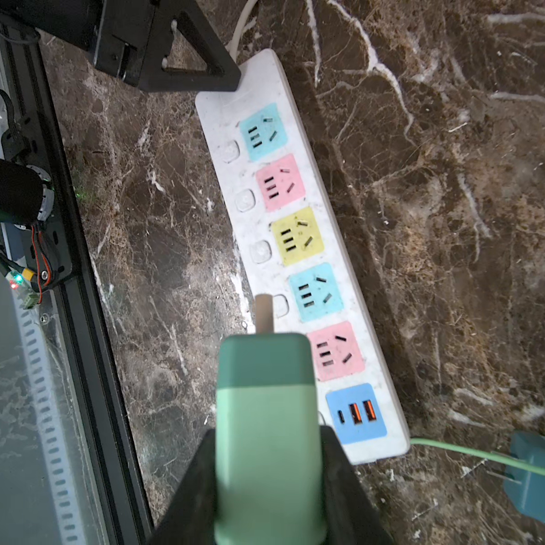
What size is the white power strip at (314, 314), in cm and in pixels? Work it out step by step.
True size ≈ 28.4 cm
Opposite edges: (236, 91), (366, 462)
Apparent size = sqrt((366 - 236)^2 + (462 - 91)^2) = 393 px
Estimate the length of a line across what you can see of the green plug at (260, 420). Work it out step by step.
True size ≈ 2.5 cm
Opposite edges: (216, 420), (317, 420)
Apparent size = 317 - 216 = 101 px
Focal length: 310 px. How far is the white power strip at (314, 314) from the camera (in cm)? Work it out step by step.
Distance from the camera = focal length * true size / apparent size = 310 * 28.4 / 393 = 22.4 cm
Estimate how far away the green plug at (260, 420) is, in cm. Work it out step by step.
Distance from the camera = focal length * true size / apparent size = 310 * 2.5 / 101 = 7.7 cm
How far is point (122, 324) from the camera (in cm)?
32.4
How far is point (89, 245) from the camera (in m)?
0.34
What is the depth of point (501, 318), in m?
0.21
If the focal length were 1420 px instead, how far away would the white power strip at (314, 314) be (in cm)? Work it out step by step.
Distance from the camera = focal length * true size / apparent size = 1420 * 28.4 / 393 = 102.6 cm
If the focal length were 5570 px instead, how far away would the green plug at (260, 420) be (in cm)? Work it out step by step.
Distance from the camera = focal length * true size / apparent size = 5570 * 2.5 / 101 = 137.9 cm
